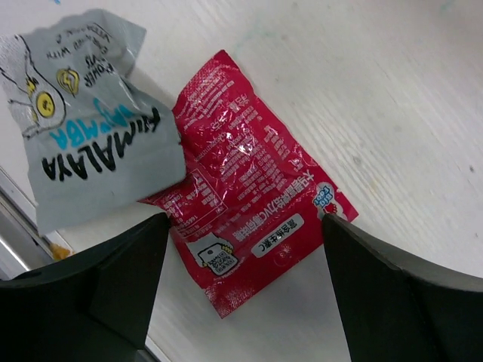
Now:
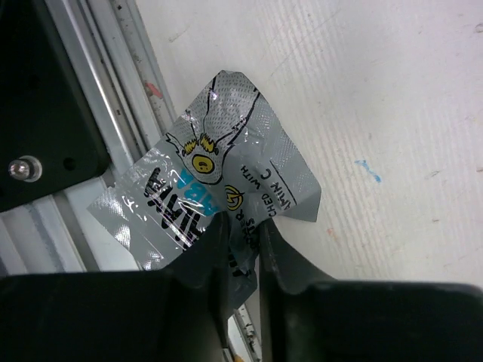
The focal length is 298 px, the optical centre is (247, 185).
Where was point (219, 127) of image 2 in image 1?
moved
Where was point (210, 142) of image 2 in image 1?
moved
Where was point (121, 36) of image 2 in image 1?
out of view
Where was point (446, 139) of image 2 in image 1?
out of view
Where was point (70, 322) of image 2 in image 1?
on the gripper
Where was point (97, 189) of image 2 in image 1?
out of view
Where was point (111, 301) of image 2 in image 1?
on the gripper
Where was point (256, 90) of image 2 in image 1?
out of view
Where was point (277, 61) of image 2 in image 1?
out of view
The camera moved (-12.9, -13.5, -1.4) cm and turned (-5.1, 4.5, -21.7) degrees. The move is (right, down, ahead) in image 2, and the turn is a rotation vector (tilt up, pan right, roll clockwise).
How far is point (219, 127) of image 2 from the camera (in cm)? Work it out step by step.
Match in image 1: it moved, so can't triangulate
Depth ≈ 13.1 cm
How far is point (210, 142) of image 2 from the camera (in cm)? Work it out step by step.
Match in image 1: it moved, so can't triangulate
Depth ≈ 13.2 cm
